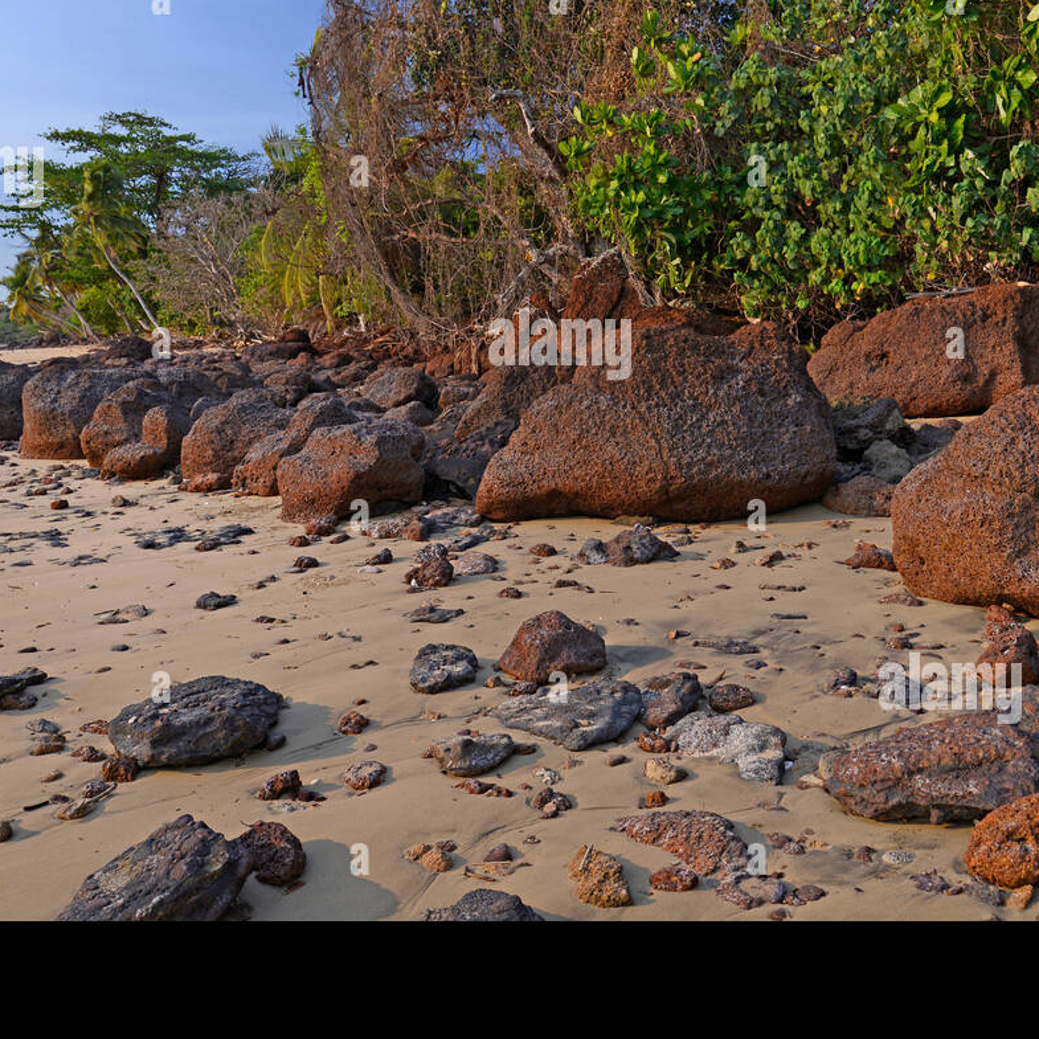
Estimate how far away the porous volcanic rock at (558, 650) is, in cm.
382.4
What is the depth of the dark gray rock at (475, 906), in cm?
241.6
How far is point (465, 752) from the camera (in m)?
3.156
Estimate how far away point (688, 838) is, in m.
2.680
